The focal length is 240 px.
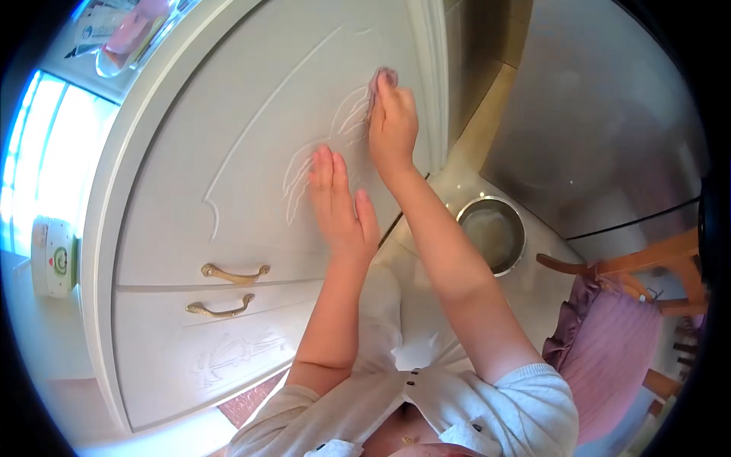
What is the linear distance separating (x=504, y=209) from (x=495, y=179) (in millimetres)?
133

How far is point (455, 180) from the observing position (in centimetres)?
80.3

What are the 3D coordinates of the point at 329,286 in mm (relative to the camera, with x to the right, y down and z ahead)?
(-43, 79, 328)

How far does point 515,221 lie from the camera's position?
0.659 metres

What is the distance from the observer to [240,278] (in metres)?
0.265

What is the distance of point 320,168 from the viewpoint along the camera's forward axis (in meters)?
0.259

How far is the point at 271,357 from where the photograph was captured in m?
0.595

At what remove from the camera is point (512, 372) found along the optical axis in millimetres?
178

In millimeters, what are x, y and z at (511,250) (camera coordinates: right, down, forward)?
(516, 64, 672)

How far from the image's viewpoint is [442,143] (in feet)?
2.091

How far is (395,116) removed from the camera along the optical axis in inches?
10.63

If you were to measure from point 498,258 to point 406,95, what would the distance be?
2.164 feet

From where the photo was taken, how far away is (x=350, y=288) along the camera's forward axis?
32.3 centimetres

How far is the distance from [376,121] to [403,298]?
26.55 inches

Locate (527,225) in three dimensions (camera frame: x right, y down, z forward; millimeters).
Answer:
(608, -20, 691)
